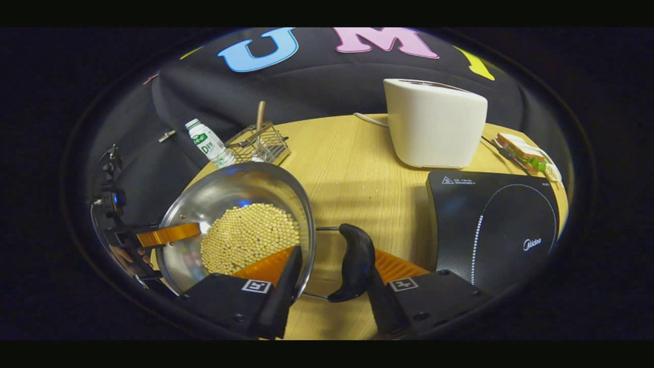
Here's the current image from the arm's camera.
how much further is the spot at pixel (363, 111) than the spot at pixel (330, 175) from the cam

266 mm

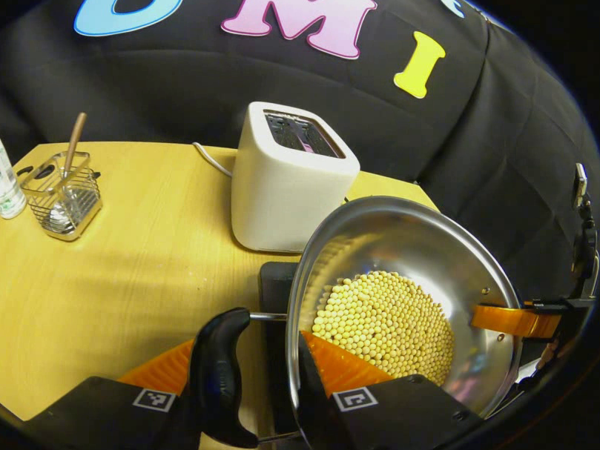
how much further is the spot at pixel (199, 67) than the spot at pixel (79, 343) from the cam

276 mm

